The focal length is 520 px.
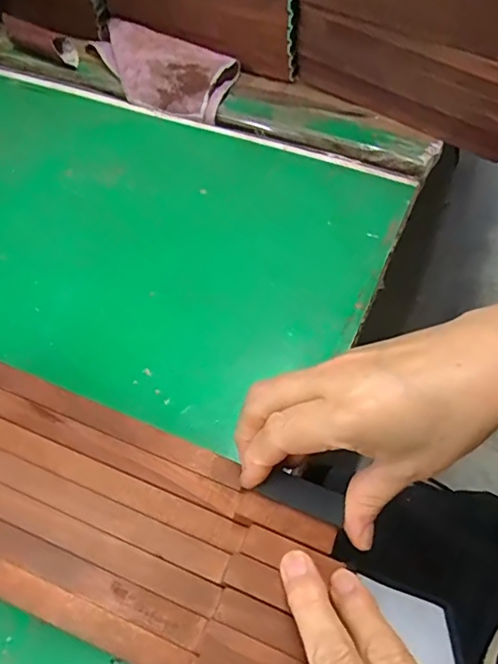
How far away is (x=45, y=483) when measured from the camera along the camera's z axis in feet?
0.90

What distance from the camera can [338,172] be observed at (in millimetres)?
529

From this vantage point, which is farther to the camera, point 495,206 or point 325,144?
point 495,206

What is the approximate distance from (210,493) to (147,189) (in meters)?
0.33

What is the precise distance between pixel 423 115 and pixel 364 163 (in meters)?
0.08

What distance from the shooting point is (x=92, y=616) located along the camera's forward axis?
24.4 centimetres

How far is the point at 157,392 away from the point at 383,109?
40.0 centimetres

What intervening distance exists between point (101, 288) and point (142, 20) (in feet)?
1.33

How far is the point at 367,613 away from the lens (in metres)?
0.23

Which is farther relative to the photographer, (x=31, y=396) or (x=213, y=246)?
(x=213, y=246)

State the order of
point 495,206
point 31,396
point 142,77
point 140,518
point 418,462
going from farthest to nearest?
point 495,206
point 142,77
point 31,396
point 140,518
point 418,462

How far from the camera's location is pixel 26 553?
0.26 meters

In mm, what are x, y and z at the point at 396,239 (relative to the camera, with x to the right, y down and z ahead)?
(136, -85, 475)

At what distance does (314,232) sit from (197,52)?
28.2 cm

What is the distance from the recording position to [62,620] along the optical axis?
24.1 cm

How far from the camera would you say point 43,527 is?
0.26 meters

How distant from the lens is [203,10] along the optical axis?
591 millimetres

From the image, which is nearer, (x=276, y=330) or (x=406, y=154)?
(x=276, y=330)

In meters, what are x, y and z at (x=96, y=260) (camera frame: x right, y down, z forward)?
(-0.133, -0.062, 0.451)

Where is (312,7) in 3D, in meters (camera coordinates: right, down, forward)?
(0.065, -0.331, 0.528)

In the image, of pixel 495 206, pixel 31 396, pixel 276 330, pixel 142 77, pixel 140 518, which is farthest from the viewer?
pixel 495 206

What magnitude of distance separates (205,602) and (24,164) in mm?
463

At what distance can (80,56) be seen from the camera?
635mm
